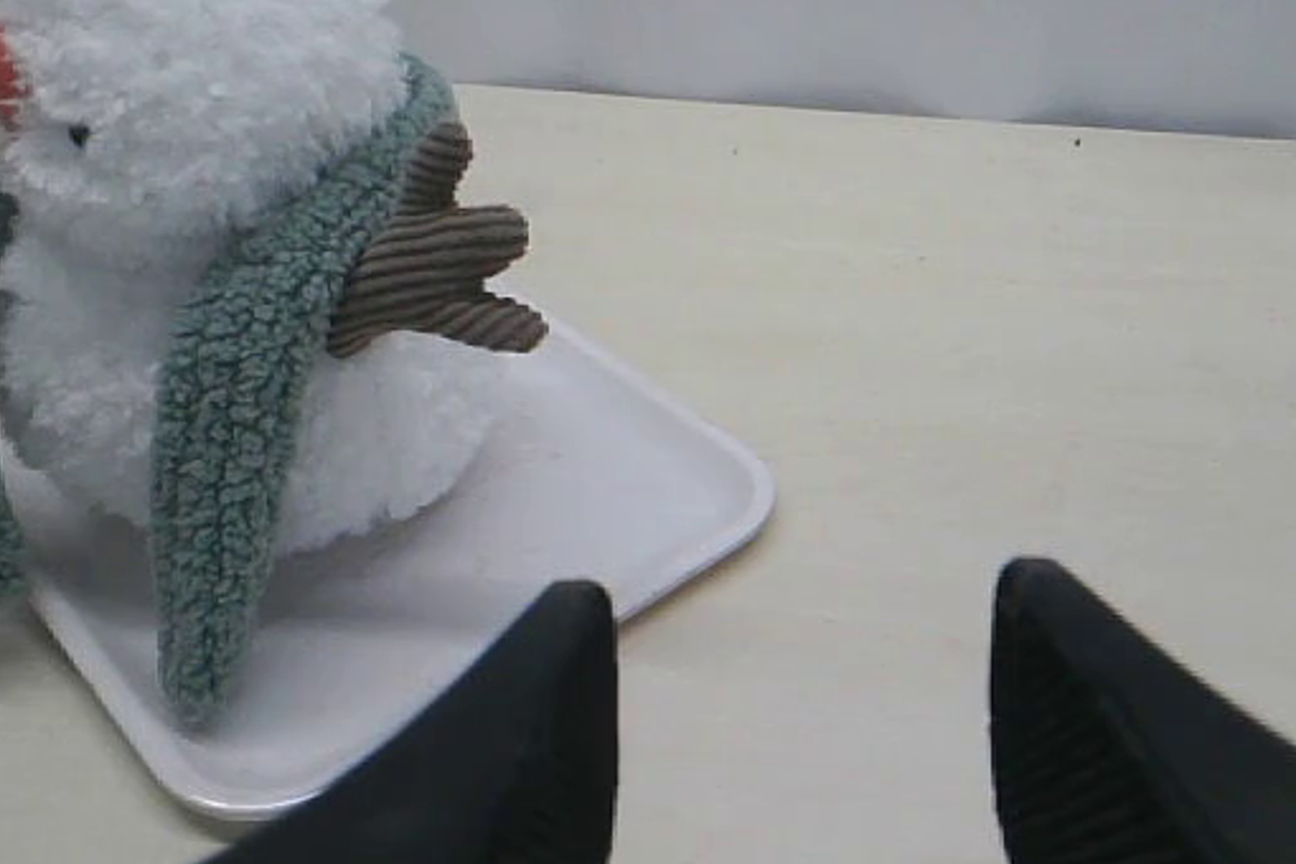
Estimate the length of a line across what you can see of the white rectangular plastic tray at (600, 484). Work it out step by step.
Actual size ≈ 20.6 cm
Edges: (69, 652), (770, 483)
Size in the image = √((770 − 69)² + (652 − 483)²) = 721 px
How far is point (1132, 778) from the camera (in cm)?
8.0
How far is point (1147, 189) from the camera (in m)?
0.643
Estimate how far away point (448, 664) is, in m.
0.350
